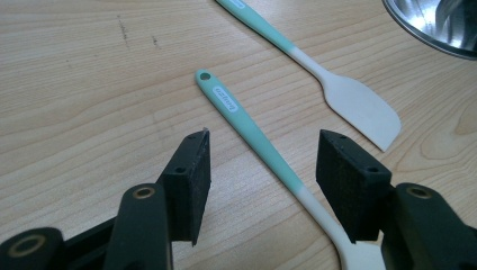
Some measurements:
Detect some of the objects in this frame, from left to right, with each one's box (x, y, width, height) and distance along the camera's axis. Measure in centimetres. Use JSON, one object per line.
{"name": "green and white spatula", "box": [196, 70, 189, 200], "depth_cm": 13.5}
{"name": "green and white spatula", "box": [216, 0, 184, 151], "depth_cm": 19.0}
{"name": "shiny metal bowl", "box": [382, 0, 95, 60], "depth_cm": 24.6}

